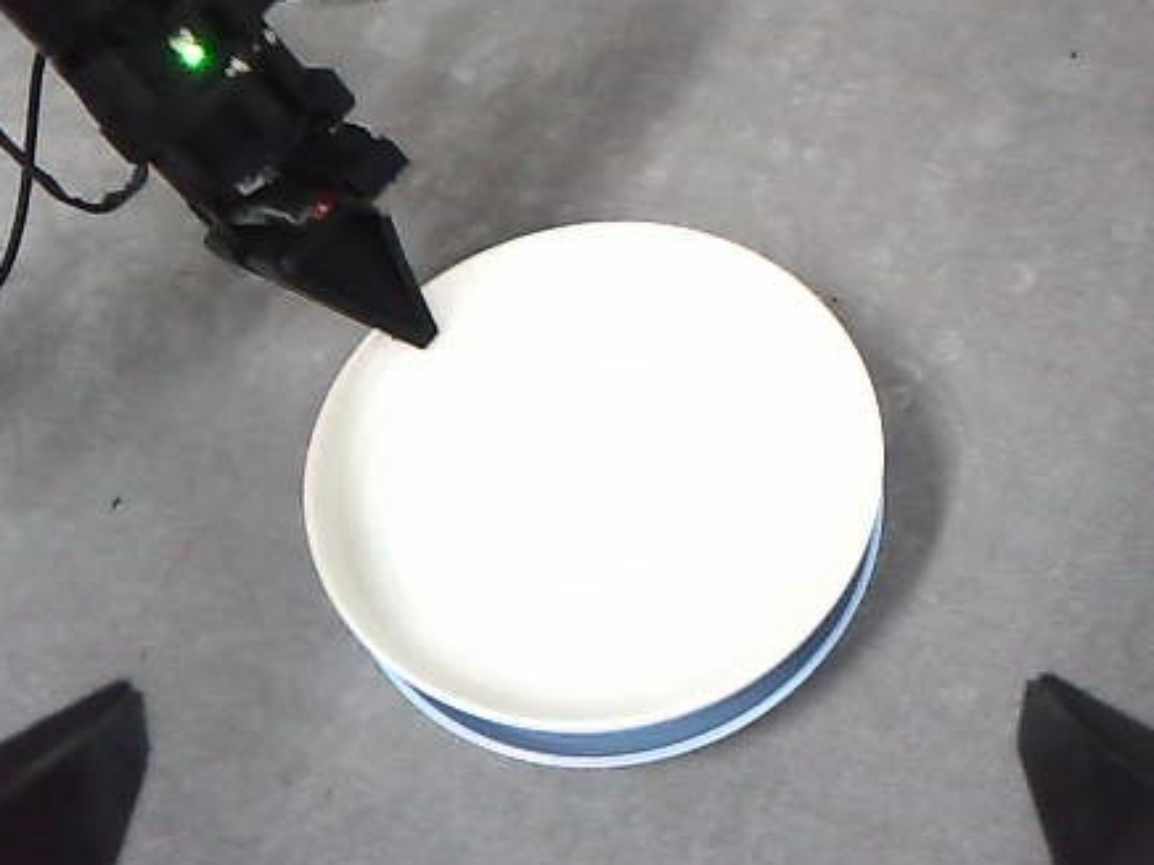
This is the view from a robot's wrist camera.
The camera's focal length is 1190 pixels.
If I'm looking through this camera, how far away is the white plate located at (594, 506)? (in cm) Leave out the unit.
43.3
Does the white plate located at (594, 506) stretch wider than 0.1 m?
Yes.
